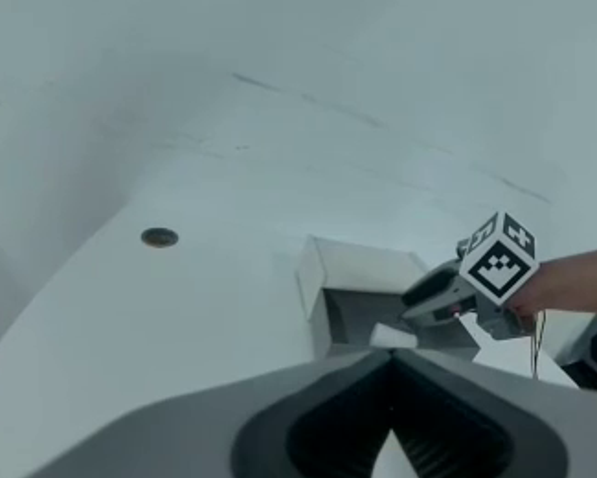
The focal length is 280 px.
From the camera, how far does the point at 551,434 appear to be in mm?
37

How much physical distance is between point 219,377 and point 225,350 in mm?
40

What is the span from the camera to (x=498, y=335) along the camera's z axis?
0.952 feet

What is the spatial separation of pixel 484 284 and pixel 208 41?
592mm

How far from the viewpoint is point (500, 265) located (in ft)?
0.782

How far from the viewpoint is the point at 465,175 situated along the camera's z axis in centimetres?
59.1

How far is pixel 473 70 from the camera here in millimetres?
474

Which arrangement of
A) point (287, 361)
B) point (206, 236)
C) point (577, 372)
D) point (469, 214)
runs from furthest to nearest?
1. point (577, 372)
2. point (469, 214)
3. point (206, 236)
4. point (287, 361)

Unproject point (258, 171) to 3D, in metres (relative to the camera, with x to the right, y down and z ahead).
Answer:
(-0.086, -0.136, 0.577)

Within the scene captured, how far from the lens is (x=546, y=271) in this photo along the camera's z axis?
23.8 centimetres

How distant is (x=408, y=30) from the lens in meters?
0.445

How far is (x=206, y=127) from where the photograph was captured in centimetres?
53.1

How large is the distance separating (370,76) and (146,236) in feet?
1.701

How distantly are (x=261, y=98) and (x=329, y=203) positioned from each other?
0.259 metres

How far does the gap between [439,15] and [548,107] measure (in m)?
0.417

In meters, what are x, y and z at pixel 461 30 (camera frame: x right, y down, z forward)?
(0.326, -0.463, 0.434)

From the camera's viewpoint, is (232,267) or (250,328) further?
(232,267)

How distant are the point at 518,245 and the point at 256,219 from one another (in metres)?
0.510

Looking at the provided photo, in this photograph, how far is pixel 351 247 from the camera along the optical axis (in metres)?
0.516

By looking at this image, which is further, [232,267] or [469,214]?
[469,214]

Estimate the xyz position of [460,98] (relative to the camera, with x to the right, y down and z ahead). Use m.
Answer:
(0.350, -0.324, 0.506)

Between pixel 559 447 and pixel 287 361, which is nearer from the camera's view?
pixel 559 447

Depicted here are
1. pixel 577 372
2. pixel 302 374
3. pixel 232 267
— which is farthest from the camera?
pixel 577 372
